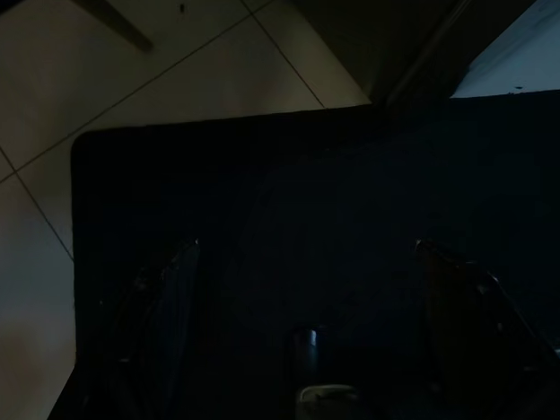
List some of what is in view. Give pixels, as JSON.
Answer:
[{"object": "dark mat", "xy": [333, 172]}]

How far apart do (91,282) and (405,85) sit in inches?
24.81

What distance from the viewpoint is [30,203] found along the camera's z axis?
63.2 cm

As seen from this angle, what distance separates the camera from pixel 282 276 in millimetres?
632

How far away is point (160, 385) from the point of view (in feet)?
0.246

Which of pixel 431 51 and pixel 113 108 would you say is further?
pixel 113 108

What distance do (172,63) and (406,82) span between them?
1.398 ft

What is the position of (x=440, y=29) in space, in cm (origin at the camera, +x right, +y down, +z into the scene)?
(19.9, -22.4, 43.6)

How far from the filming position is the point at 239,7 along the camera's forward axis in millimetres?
696

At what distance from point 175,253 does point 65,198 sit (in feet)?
2.143

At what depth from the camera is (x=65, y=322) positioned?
609mm

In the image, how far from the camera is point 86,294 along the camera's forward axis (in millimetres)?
615

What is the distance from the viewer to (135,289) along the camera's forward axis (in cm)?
7.7

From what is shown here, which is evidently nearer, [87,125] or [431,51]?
[431,51]

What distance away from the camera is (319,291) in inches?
24.82

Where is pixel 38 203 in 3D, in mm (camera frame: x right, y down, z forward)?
(-433, -12, 633)

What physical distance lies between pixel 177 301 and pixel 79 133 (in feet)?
2.265
